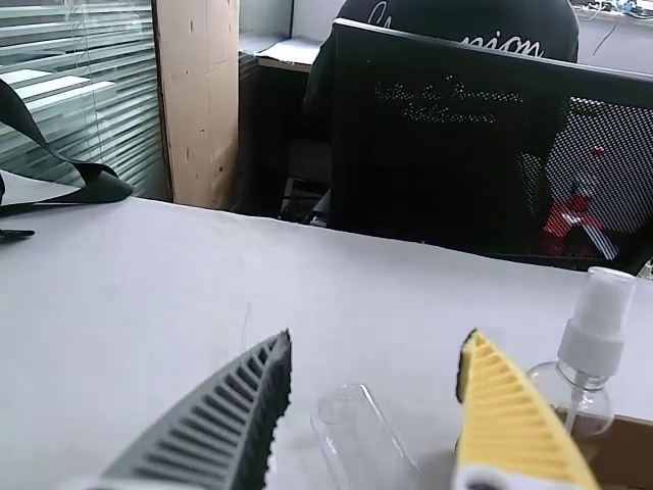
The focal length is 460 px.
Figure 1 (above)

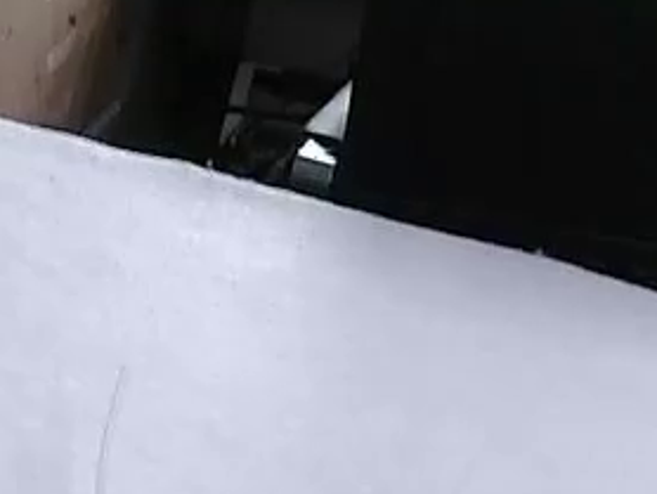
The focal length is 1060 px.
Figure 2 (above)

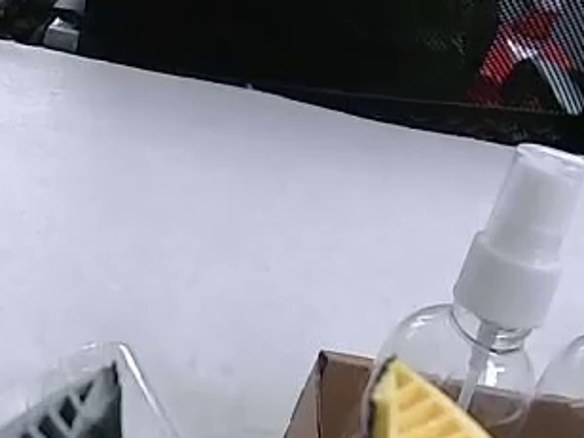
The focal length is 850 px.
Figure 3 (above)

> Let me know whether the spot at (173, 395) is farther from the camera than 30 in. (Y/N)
N
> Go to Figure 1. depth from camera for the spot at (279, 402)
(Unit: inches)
around 4.3 in
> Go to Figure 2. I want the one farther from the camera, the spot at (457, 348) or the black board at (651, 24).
the black board at (651, 24)
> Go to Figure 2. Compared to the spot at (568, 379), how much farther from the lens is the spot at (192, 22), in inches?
around 68.5 in
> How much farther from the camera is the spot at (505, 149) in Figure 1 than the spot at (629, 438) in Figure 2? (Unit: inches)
5.4 in
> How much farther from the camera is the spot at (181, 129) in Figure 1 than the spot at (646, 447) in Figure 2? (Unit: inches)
35.6 in
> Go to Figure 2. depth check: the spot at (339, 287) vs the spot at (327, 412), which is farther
the spot at (339, 287)
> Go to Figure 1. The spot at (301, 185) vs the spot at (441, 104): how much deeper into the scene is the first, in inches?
around 68.3 in
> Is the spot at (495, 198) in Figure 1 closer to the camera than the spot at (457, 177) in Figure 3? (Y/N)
N
